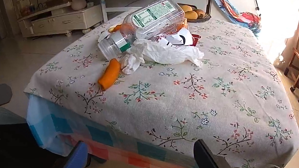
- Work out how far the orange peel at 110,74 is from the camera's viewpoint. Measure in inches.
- 8.7 inches
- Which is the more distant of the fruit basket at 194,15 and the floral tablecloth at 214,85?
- the fruit basket
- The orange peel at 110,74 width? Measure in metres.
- 0.024 metres
